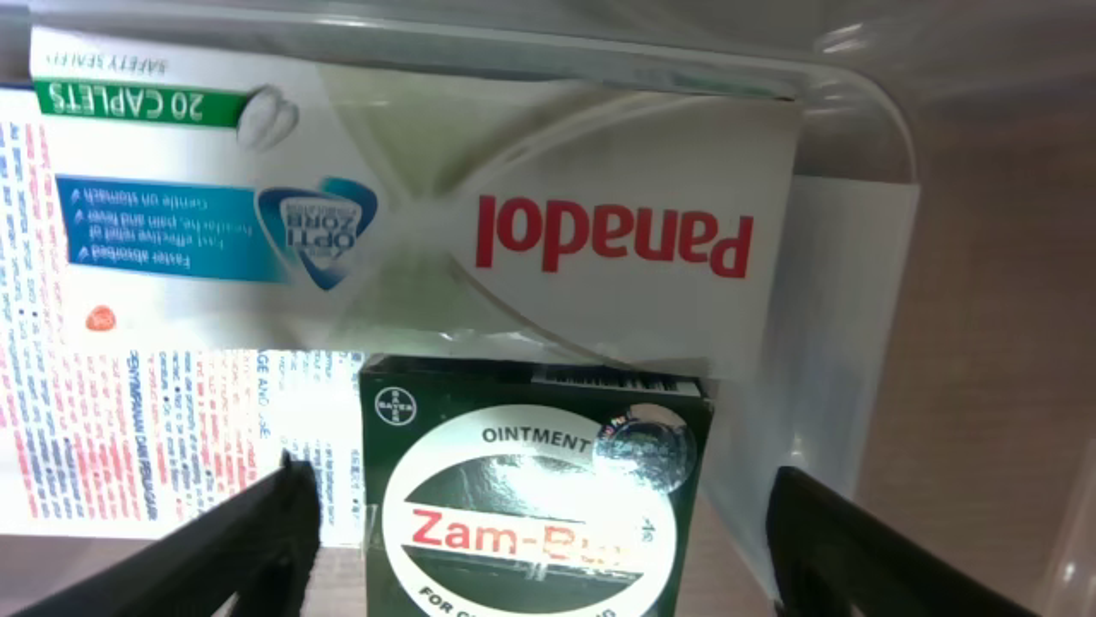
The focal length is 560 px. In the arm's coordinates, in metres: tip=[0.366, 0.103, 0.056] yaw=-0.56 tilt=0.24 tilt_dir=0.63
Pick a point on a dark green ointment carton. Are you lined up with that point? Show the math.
Dark green ointment carton: at (535, 460)
Going straight down, the gripper lands at: (537, 478)
Error right in the image ≈ 0.000 m
Error up in the image ≈ 0.004 m
Image right, in the arm's axes = (cos(yaw), sin(yaw)) = (cos(-0.56), sin(-0.56)) = (0.847, -0.531)
Image up, in the arm's axes = (-sin(yaw), cos(yaw)) = (0.531, 0.847)
Move = error right × image right + error up × image up = 0.000 × (0.847, -0.531) + 0.004 × (0.531, 0.847) = (0.002, 0.003) m
Goal = tip + move = (0.366, 0.103) + (0.002, 0.003) = (0.368, 0.106) m
Distance to move = √(0.002² + 0.003²) = 0.004 m
Lined up (within 0.02 m)? 0.004 < 0.02, so yes
